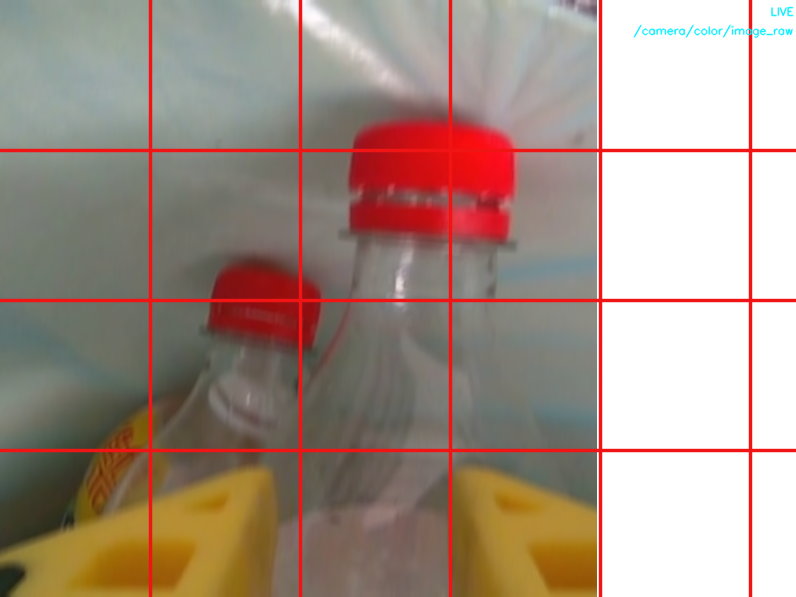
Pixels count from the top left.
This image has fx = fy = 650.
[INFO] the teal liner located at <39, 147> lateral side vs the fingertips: left
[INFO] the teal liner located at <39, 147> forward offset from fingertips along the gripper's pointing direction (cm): 5.3
